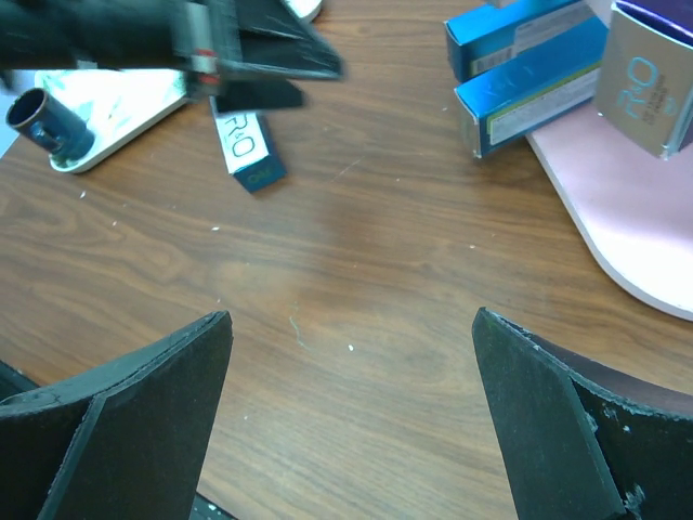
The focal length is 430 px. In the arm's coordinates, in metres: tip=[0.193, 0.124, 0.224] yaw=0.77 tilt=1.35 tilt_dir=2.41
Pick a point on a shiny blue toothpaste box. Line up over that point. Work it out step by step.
Shiny blue toothpaste box: at (533, 89)
Spot straight below the gripper: (430, 407)
Offset right in the picture ≈ 0.110 m
Offset up in the picture ≈ 0.227 m
Picture right, in the arm's axes = (cos(yaw), sin(yaw)) = (cos(0.77), sin(0.77)) = (0.718, 0.696)
Picture up, in the arm's axes = (-sin(yaw), cos(yaw)) = (-0.696, 0.718)
Move = offset right × picture right + offset up × picture up = 0.110 × (0.718, 0.696) + 0.227 × (-0.696, 0.718) = (-0.079, 0.240) m
Goal = tip + move = (0.193, 0.124) + (-0.079, 0.240) = (0.114, 0.364) m
Distance to move = √((-0.079)² + 0.240²) = 0.253 m
Lined up already (within 0.02 m)? 0.253 ≥ 0.02, so no
